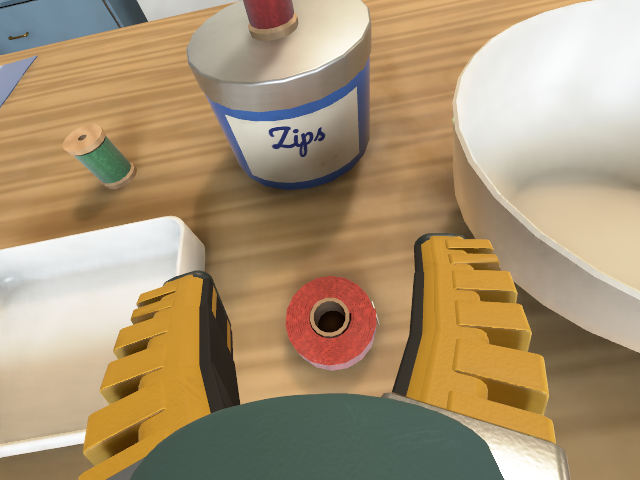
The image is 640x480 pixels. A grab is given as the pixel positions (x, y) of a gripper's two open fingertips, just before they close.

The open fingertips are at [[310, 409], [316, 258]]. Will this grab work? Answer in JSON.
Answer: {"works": true}

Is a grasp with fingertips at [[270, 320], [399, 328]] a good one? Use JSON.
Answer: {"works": true}

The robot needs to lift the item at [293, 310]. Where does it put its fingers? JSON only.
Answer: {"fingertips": [[274, 345], [389, 304]]}

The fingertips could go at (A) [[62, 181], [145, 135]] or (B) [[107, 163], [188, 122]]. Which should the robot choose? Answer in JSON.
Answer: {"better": "A", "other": "finger_hits_object"}

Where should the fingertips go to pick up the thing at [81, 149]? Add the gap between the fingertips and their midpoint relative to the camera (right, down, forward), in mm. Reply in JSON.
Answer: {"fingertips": [[81, 184], [136, 147]], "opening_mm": 54, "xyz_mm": [-184, -65, 269]}

